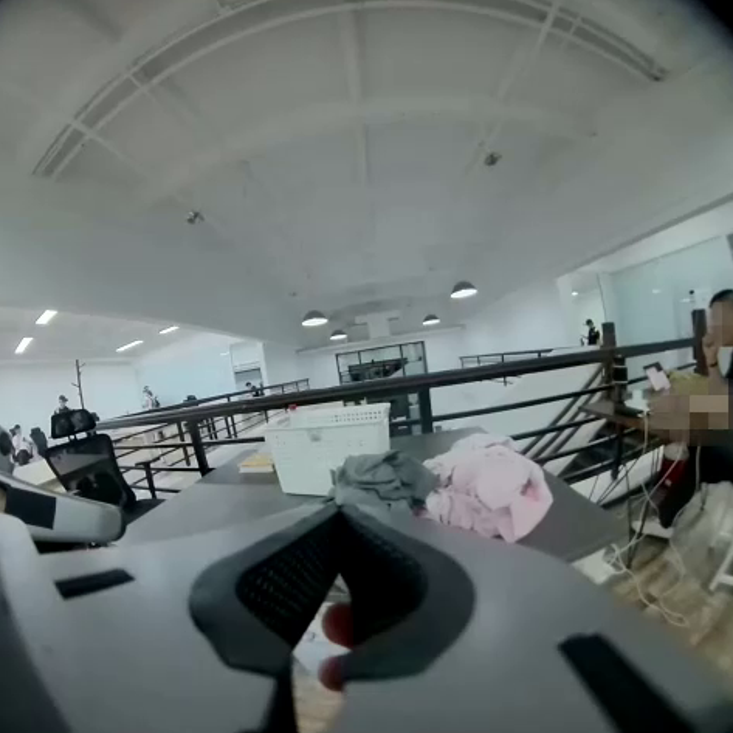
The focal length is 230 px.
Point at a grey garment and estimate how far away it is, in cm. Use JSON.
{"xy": [391, 479], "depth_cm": 40.8}
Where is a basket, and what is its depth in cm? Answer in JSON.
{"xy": [312, 443], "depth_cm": 61.4}
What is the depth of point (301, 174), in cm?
232.6
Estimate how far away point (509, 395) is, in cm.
234.0
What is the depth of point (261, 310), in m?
4.670
